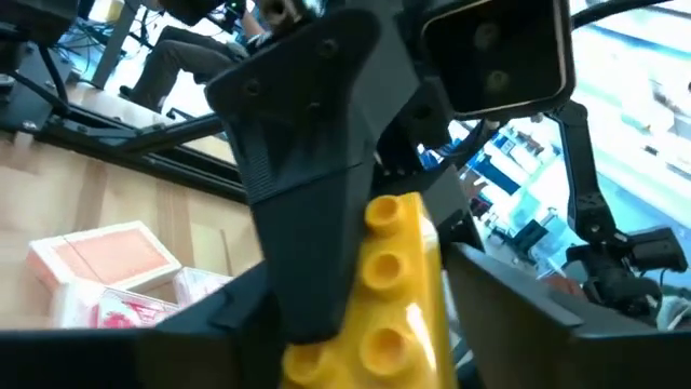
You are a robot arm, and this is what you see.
From the look of it, the spot at pixel (71, 45) is 188 cm from the camera.
Comparing how far the spot at pixel (648, 54) and the spot at pixel (374, 156) are from the camera, the farther is the spot at pixel (648, 54).
The scene depth at the spot at pixel (419, 354) is 6 cm.
Of the spot at pixel (302, 115) and the spot at pixel (81, 206), the camera is farther from the spot at pixel (81, 206).
From the look of it, the spot at pixel (262, 57) is 10 cm from the camera.
